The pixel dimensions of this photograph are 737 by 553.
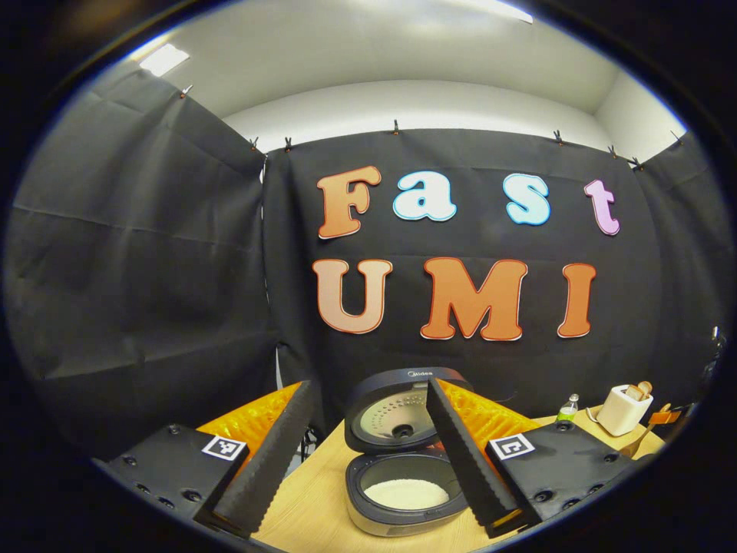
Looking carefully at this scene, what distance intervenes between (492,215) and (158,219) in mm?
1118

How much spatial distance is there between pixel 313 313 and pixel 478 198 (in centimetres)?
85.6

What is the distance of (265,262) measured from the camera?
40.74 inches

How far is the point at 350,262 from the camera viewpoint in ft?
3.073

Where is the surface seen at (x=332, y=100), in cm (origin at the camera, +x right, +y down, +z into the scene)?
(-20.4, -115.4, 106.0)

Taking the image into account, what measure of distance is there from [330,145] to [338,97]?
1.541 feet

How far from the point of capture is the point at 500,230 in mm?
782

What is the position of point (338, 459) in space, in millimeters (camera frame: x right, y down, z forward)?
(-86, 611, 524)

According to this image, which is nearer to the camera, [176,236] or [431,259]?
[176,236]

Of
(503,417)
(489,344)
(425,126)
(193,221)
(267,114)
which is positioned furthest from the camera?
(267,114)

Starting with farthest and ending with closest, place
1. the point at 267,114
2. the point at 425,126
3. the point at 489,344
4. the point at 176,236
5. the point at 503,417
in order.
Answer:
1. the point at 267,114
2. the point at 425,126
3. the point at 489,344
4. the point at 176,236
5. the point at 503,417

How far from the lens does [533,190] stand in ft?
2.449

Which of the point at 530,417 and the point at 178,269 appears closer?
the point at 178,269

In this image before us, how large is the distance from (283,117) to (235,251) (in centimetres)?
101.5

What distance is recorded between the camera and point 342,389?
3.130ft

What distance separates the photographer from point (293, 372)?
1022 mm

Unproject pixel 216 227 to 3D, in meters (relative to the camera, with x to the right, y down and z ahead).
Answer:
(-0.564, -0.208, 0.769)

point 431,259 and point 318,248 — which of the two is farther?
point 318,248

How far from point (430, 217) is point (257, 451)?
906 mm

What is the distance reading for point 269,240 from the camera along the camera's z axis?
1036 mm

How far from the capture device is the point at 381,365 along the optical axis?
0.887 m

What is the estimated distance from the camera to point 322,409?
101.1 cm

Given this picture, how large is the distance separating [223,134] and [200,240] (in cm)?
54.5
